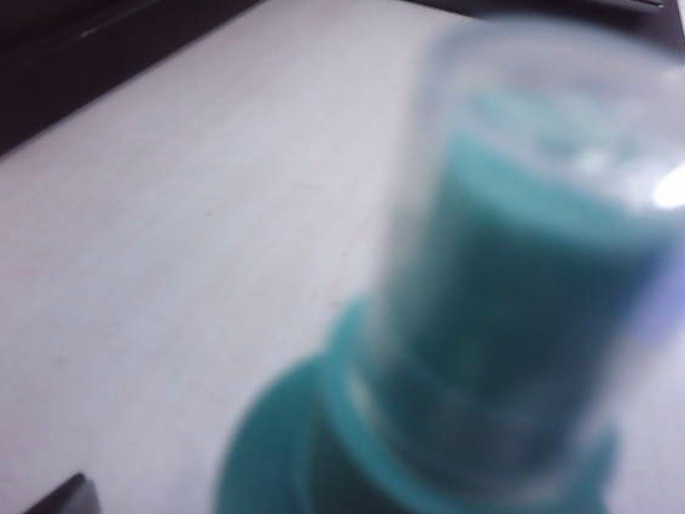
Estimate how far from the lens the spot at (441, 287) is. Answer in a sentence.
The range from the camera to the spot at (441, 287) is 19.7 centimeters.
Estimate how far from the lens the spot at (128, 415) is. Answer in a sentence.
The range from the camera to the spot at (128, 415) is 14.4 centimeters.
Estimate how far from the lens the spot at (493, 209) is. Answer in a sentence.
The range from the camera to the spot at (493, 209) is 21.4 centimeters.
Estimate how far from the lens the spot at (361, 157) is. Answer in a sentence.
The range from the camera to the spot at (361, 157) is 24.2 centimeters.
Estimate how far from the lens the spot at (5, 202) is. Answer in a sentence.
The range from the camera to the spot at (5, 202) is 19.8 centimeters.
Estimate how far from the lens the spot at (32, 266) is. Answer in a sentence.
The range from the camera to the spot at (32, 266) is 17.7 centimeters.
